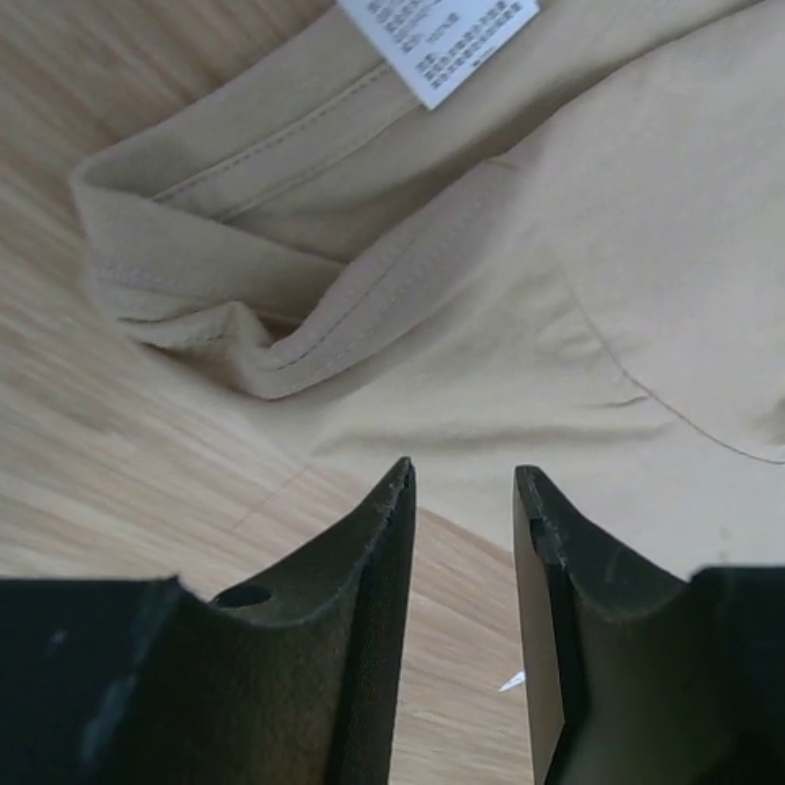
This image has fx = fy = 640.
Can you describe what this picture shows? A beige piece of clothing with stitched seams and a printed tag lies on a wood-grain surface, with the two dark jaws of a gripper reaching in from the bottom.
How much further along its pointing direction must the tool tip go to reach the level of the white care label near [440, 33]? About 5.9 cm
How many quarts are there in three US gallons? 12 quarts
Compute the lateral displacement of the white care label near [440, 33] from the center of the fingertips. Left by 0.5 cm
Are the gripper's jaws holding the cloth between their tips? No, there is a gap between the tips and nothing is gripped in it.
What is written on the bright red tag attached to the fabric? The tag is white rather than red, and its small print is too blurry to read.
